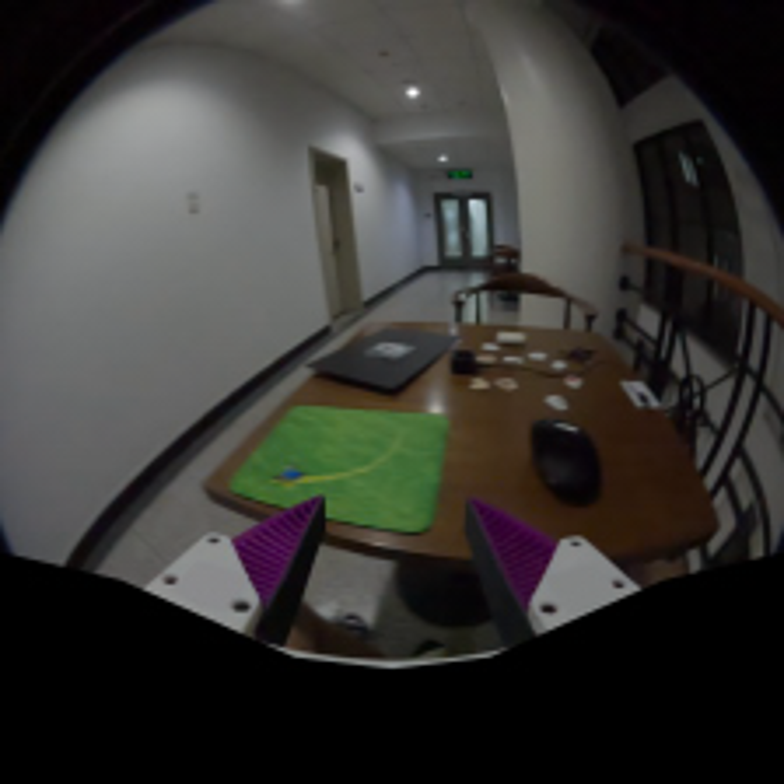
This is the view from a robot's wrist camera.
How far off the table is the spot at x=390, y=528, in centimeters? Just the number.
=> 0.0
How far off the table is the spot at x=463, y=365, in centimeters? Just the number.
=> 1.7
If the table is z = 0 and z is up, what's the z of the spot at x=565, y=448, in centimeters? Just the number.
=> 5.1
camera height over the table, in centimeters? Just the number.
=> 25.9
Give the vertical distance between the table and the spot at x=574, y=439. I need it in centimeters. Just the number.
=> 6.2
